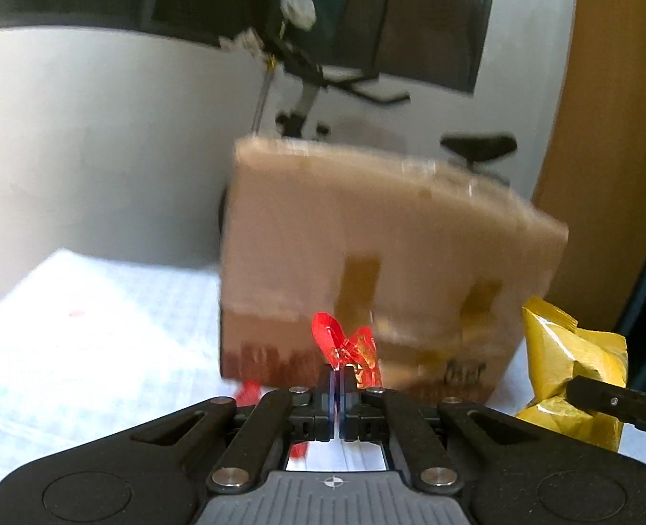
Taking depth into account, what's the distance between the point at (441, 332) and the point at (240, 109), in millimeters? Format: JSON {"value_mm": 1461}
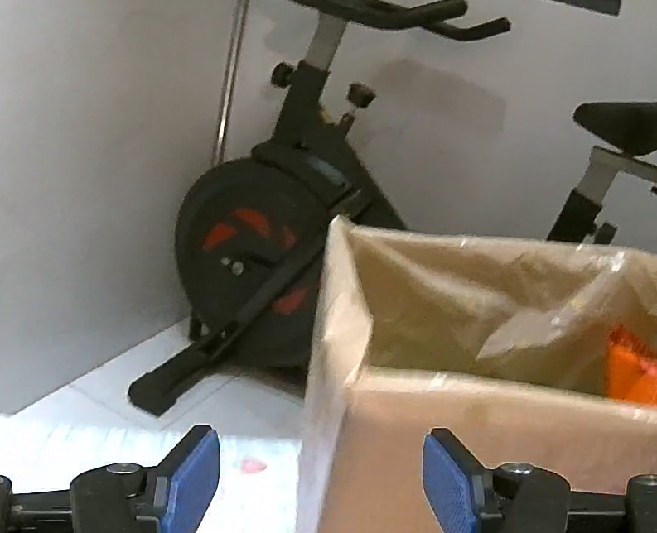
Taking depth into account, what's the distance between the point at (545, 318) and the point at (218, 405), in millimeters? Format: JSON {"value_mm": 1093}
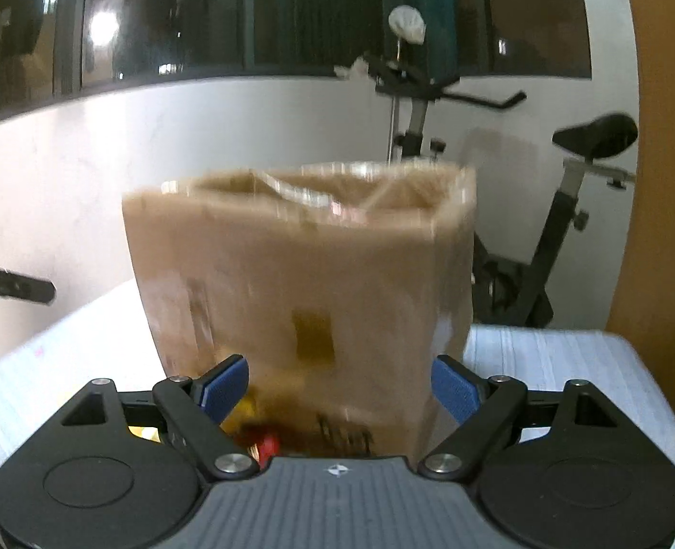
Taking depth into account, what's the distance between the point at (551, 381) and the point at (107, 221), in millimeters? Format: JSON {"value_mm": 1259}
